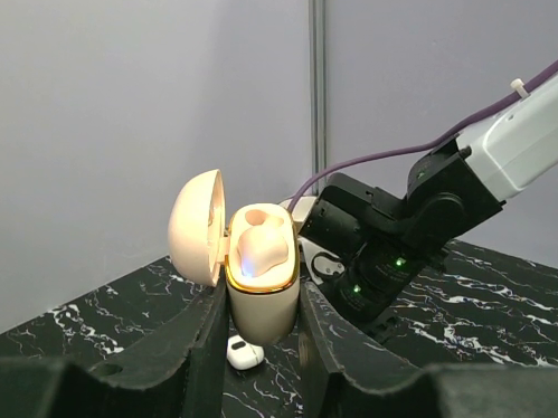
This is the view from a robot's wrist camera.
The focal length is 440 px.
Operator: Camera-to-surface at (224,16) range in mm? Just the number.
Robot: 785
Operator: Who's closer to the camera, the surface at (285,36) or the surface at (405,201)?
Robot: surface at (405,201)
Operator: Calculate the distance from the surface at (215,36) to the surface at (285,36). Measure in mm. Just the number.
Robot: 182
